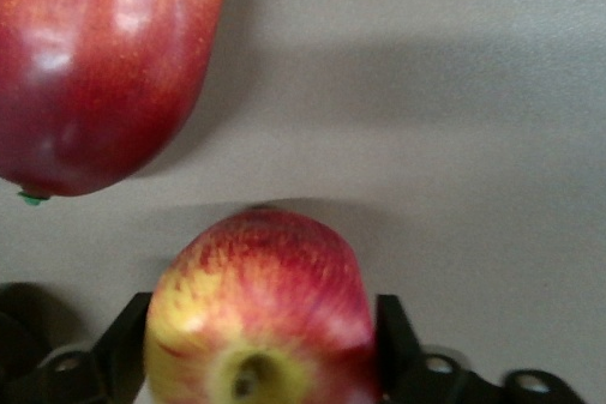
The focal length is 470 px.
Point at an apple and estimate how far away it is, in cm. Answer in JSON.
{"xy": [261, 327], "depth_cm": 11.6}
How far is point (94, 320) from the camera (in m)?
0.184
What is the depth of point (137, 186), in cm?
17.6
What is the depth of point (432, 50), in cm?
16.7
